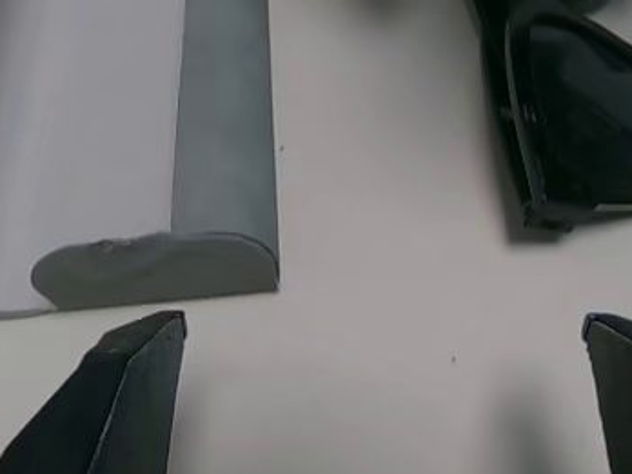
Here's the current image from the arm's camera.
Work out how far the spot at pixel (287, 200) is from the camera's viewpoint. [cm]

approximately 19.2 centimeters

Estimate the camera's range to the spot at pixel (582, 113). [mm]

approximately 184 millimeters

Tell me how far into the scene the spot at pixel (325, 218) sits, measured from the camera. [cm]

approximately 18.7 centimeters

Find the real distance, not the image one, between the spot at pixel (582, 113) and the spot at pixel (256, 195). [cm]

approximately 8.6 centimeters

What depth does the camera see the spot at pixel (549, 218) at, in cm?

approximately 17.2 centimeters

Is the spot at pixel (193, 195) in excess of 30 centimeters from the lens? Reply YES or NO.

NO

